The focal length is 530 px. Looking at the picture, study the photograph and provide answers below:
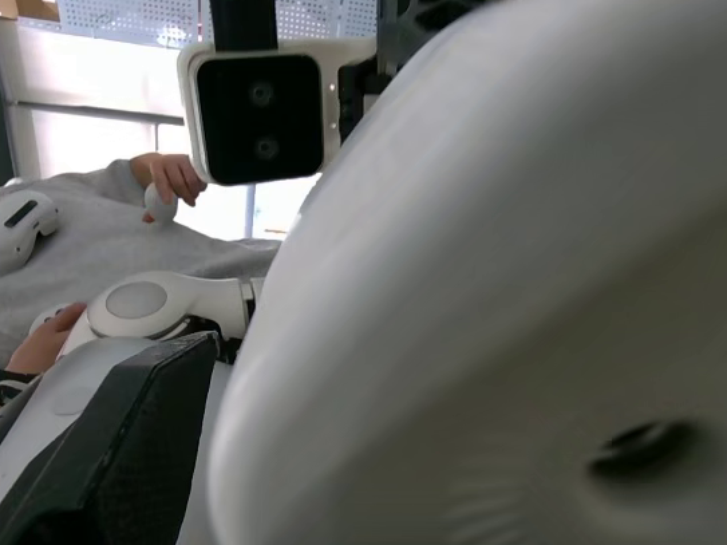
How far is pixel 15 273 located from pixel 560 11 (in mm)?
817

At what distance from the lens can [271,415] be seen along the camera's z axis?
65 mm

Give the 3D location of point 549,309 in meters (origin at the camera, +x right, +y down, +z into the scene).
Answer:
(0.020, 0.004, 0.055)

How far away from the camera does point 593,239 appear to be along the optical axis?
53 millimetres

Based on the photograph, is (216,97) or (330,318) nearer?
(330,318)

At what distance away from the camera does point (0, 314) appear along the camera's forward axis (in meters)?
0.659

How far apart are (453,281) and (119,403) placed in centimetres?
4.8

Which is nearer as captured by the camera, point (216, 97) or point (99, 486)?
point (99, 486)

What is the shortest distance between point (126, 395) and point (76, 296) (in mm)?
711

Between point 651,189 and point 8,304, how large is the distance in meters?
0.792

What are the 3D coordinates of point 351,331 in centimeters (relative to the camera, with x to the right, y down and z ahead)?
(-0.1, 0.7, 6.1)

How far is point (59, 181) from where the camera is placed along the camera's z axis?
86.7 centimetres

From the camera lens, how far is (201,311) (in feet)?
1.205

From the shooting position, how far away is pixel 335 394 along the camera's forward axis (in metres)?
0.061

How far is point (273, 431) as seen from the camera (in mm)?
65

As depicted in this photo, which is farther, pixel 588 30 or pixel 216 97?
pixel 216 97

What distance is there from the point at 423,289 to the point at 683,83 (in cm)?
3.4

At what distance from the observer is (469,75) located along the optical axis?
73 millimetres

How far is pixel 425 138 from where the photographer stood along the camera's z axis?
0.227 ft

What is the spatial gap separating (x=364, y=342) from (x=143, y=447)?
0.034 metres

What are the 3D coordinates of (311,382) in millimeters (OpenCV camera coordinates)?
(-6, 13, 63)
